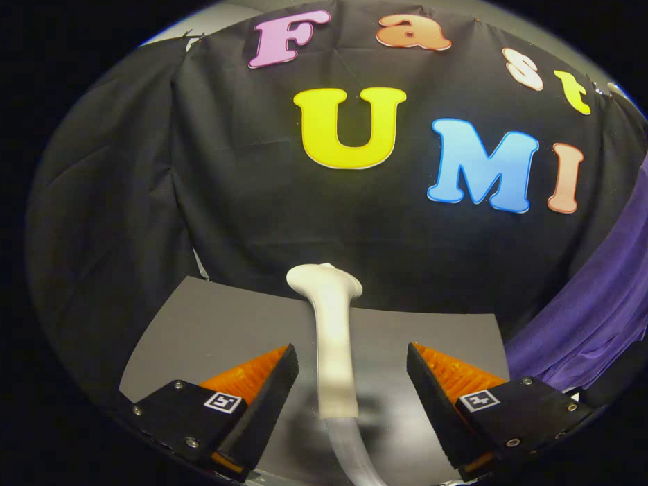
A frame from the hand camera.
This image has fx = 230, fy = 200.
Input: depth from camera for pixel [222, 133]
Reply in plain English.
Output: Pixel [222, 133] appears at a camera distance of 59.6 cm.
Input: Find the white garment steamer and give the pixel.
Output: [332, 342]
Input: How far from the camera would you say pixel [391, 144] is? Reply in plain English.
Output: The image puts pixel [391, 144] at a depth of 56.1 cm.
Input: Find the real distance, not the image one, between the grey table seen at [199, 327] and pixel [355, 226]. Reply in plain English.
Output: As the crow flies, the grey table seen at [199, 327] to pixel [355, 226] is 54.9 cm.
